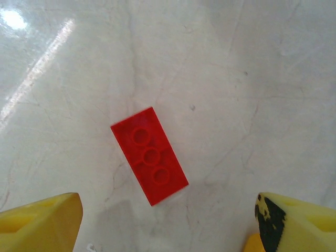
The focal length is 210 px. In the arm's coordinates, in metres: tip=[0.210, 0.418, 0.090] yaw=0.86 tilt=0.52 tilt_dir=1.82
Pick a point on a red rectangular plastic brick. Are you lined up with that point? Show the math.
Red rectangular plastic brick: pixel (149, 155)
Where the gripper would land: (144, 174)
Gap right in the image ≈ 0.004 m
Gap up in the image ≈ 0.014 m
Image right, in the arm's axes = (cos(yaw), sin(yaw)) = (cos(0.86), sin(0.86)) = (0.652, 0.758)
Image up, in the arm's axes = (-sin(yaw), cos(yaw)) = (-0.758, 0.652)
Move = gap right · image right + gap up · image up = 0.004 · (0.652, 0.758) + 0.014 · (-0.758, 0.652) = (-0.008, 0.012) m
Goal = tip + move = (0.210, 0.418) + (-0.008, 0.012) = (0.202, 0.430) m
Length of the move = √((-0.008)² + 0.012²) = 0.014 m
Lined up (within 0.02 m)? 0.014 < 0.02, so yes
